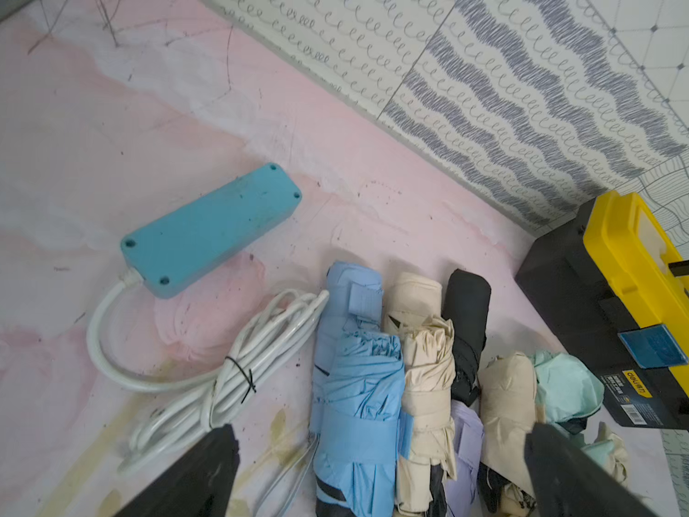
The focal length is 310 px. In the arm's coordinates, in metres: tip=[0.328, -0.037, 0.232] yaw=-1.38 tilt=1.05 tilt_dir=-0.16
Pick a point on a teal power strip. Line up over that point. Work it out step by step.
Teal power strip: pixel (210, 229)
Where the gripper would land: (248, 444)
Error right in the image ≈ -0.068 m
Error up in the image ≈ 0.157 m
Image right, in the arm's axes = (cos(yaw), sin(yaw)) = (cos(-1.38), sin(-1.38)) = (0.190, -0.982)
Image up, in the arm's axes = (-sin(yaw), cos(yaw)) = (0.982, 0.190)
Move = error right × image right + error up × image up = -0.068 × (0.190, -0.982) + 0.157 × (0.982, 0.190) = (0.141, 0.097) m
Goal = tip + move = (0.328, -0.037) + (0.141, 0.097) = (0.469, 0.060) m
Length of the move = √(0.141² + 0.097²) = 0.171 m
Lined up before moving (within 0.02 m)? 0.171 ≥ 0.02, so no
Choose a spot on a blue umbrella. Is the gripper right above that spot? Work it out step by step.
Blue umbrella: pixel (357, 397)
Where the gripper would land: (248, 444)
Error right in the image ≈ 0.061 m
Error up in the image ≈ 0.031 m
Image right, in the arm's axes = (cos(yaw), sin(yaw)) = (cos(-1.38), sin(-1.38)) = (0.190, -0.982)
Image up, in the arm's axes = (-sin(yaw), cos(yaw)) = (0.982, 0.190)
Move = error right × image right + error up × image up = 0.061 × (0.190, -0.982) + 0.031 × (0.982, 0.190) = (0.042, -0.054) m
Goal = tip + move = (0.328, -0.037) + (0.042, -0.054) = (0.370, -0.091) m
Length of the move = √(0.042² + (-0.054)²) = 0.068 m
Lined up (within 0.02 m)? 0.068 ≥ 0.02, so no
